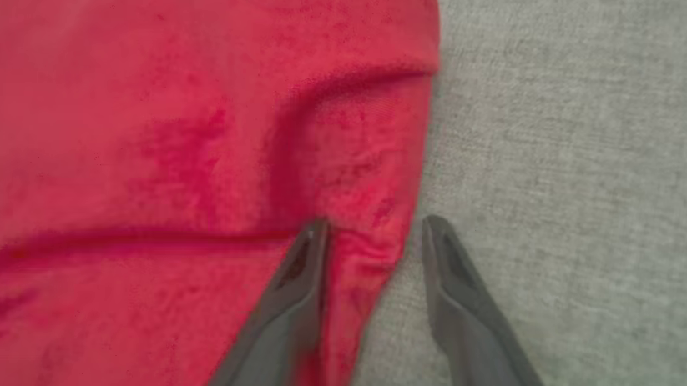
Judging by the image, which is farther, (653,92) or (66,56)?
(66,56)

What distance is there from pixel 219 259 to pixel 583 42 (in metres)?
0.107

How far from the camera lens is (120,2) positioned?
116 mm

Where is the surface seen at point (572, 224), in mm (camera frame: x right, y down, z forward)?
(48, 7, 84)

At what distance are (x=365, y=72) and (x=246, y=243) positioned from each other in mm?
51

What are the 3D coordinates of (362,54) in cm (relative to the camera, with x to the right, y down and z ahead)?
(0.4, -3.3, 9.6)

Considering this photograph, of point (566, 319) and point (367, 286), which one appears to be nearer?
point (566, 319)

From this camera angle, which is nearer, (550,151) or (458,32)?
(550,151)

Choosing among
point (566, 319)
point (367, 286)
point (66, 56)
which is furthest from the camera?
point (66, 56)

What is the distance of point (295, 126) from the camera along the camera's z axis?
3.90 inches

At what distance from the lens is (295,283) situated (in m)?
0.085

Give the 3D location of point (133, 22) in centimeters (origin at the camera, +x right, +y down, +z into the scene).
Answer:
(-5.7, -4.6, 11.3)

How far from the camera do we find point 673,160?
0.082 meters

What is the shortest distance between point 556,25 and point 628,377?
8.6cm

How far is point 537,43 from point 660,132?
1.48 inches

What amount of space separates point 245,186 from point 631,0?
0.110 metres

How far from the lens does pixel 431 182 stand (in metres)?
0.099

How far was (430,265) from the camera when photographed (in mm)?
87

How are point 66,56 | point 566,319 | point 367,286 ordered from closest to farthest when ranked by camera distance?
point 566,319 < point 367,286 < point 66,56

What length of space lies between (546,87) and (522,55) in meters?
0.012

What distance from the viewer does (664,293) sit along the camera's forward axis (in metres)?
0.073

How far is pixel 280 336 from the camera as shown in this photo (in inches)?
2.92

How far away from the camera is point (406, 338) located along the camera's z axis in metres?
0.086
